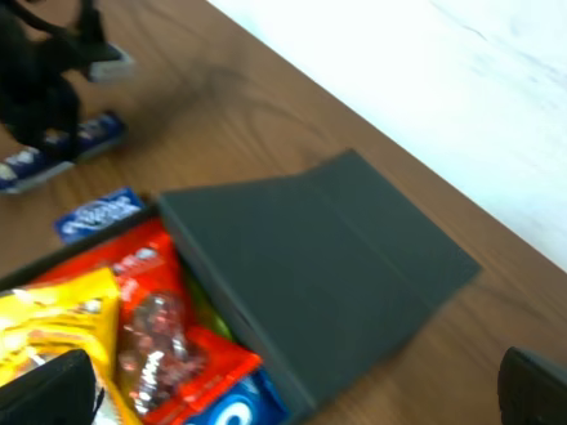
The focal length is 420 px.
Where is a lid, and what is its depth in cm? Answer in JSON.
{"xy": [326, 264], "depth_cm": 37.8}
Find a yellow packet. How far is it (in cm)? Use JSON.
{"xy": [23, 327], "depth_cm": 27.6}
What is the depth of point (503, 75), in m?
0.40
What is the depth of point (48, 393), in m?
0.08
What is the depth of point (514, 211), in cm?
46.1
